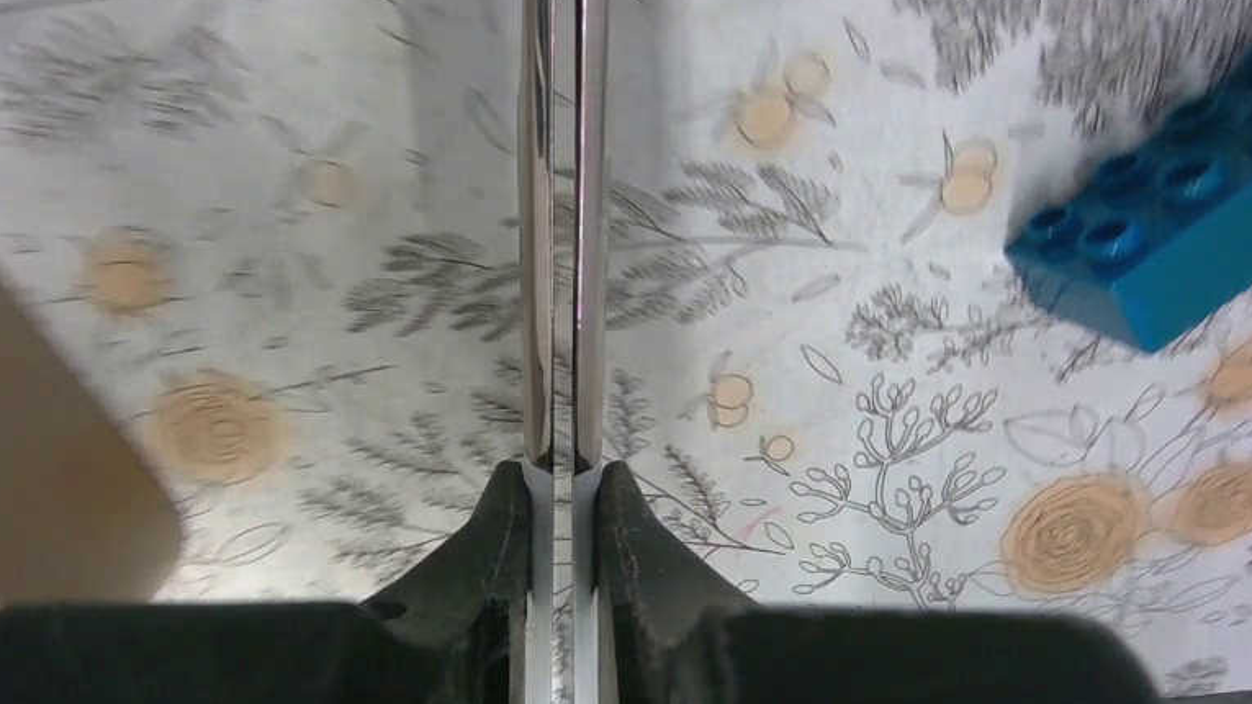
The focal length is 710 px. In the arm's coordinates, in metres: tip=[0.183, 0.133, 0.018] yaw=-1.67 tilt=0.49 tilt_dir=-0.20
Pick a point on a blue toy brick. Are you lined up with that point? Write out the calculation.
Blue toy brick: pixel (1133, 256)
Where the gripper would land: (563, 446)
Error right in the image ≈ 0.105 m
Error up in the image ≈ 0.047 m
Image right, in the arm's axes = (cos(yaw), sin(yaw)) = (cos(-1.67), sin(-1.67)) = (-0.099, -0.995)
Image up, in the arm's axes = (-sin(yaw), cos(yaw)) = (0.995, -0.099)
Move = error right · image right + error up · image up = 0.105 · (-0.099, -0.995) + 0.047 · (0.995, -0.099) = (0.036, -0.109) m
Goal = tip + move = (0.183, 0.133) + (0.036, -0.109) = (0.219, 0.024) m
Length of the move = √(0.036² + (-0.109)²) = 0.115 m
Lined up (within 0.02 m)? 0.115 ≥ 0.02, so no
